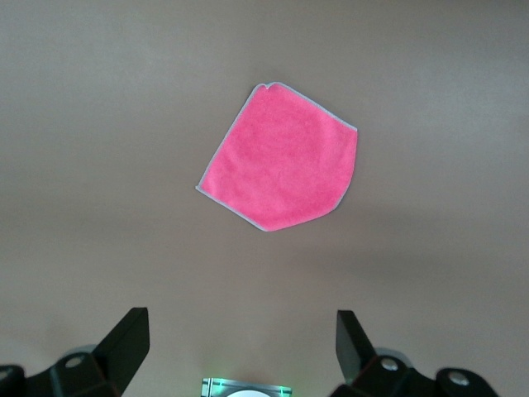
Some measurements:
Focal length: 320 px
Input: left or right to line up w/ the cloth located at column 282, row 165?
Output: Going by the photo, right.
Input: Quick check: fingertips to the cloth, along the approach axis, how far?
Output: It's 42.3 centimetres.
